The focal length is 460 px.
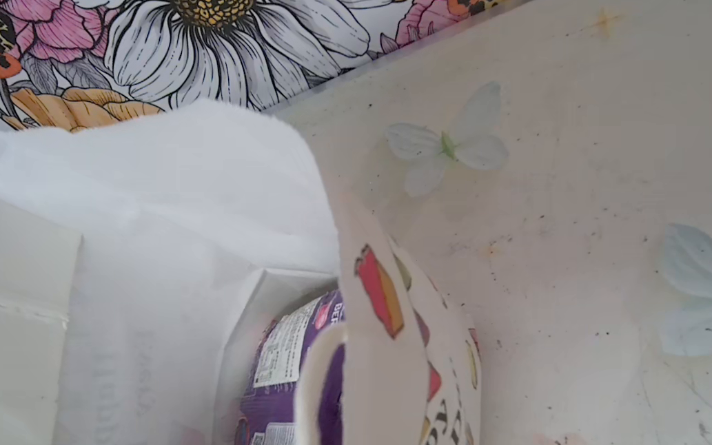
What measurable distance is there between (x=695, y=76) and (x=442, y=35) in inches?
8.52

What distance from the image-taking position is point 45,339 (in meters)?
0.202

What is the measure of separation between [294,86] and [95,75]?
21.6 cm

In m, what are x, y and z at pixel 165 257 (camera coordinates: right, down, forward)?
(-0.095, 0.017, 0.230)

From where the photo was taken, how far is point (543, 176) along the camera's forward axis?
0.373 meters

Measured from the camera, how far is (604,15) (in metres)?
0.417

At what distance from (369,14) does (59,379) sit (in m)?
0.416

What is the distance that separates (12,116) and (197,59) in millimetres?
254

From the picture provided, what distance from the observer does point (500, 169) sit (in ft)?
1.286

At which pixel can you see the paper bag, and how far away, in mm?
(1, 383), 186 mm

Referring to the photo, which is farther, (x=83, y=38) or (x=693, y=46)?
(x=83, y=38)

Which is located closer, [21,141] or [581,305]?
[21,141]

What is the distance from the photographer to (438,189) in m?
0.410

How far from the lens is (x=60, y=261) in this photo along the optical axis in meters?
0.207

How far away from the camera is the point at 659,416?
26.8 centimetres

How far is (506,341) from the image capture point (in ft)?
1.068

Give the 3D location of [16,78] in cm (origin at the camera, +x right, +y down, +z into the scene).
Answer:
(-37.2, -14.2, 53.7)
